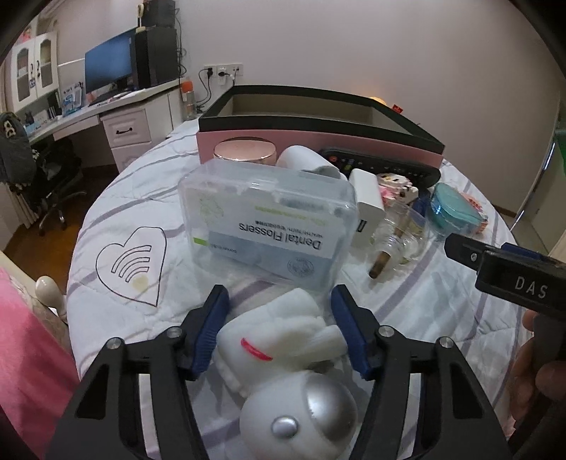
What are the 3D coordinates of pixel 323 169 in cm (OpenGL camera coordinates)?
(2.9, 4.1, -13.3)

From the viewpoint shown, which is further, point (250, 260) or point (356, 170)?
point (356, 170)

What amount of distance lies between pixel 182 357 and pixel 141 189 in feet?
0.583

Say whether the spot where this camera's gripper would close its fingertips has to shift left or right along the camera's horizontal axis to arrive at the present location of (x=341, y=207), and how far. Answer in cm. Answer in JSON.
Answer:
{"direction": "right", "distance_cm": 2.7}

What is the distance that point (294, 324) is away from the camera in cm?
8.6

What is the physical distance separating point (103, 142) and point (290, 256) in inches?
84.49

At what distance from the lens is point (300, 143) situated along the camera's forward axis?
7.52 inches

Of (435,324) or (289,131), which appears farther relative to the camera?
(289,131)

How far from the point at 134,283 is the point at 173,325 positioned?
41mm

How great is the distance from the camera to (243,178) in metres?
0.099

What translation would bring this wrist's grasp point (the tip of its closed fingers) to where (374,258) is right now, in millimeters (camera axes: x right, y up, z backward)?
(64, 18, -3)

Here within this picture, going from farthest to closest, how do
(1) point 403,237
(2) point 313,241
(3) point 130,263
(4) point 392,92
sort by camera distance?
1. (4) point 392,92
2. (1) point 403,237
3. (3) point 130,263
4. (2) point 313,241

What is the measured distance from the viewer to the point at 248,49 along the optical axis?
3.108 ft

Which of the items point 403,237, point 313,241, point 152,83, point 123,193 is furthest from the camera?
point 152,83

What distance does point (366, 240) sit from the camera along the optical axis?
150 mm

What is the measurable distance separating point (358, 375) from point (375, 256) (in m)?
0.076

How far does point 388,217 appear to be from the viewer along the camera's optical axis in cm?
15.5

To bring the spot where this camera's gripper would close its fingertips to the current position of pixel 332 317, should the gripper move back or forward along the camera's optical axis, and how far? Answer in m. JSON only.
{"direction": "back", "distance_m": 0.019}

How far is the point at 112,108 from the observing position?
69.5cm

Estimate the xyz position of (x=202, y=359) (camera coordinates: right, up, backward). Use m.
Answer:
(-0.029, -0.048, -0.070)

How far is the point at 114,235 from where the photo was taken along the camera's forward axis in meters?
0.139

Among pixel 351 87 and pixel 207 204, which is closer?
pixel 207 204

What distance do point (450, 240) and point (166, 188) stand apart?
242mm

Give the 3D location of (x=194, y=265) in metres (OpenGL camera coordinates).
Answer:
(-0.052, -0.020, -0.128)

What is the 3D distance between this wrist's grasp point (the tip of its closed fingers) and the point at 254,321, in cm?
4.4

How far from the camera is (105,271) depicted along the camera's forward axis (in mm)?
116

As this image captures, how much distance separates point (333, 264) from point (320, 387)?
0.061 m
